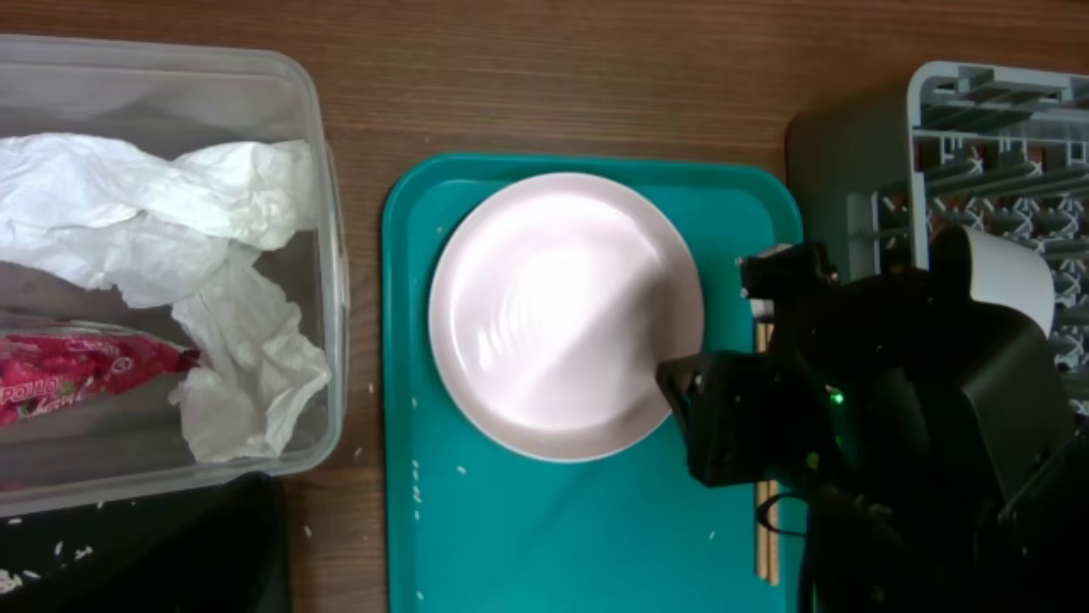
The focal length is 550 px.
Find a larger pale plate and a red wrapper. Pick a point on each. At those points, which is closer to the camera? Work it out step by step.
Larger pale plate: pixel (565, 307), depth ≈ 37.8 cm
Red wrapper: pixel (70, 363), depth ≈ 24.1 cm
Comparison: 24.1 < 37.8
Closer to the camera: red wrapper
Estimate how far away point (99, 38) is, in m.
0.318
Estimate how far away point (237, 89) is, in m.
0.257
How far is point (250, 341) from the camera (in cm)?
27.1
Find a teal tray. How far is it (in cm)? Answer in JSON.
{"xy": [603, 535], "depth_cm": 38.2}
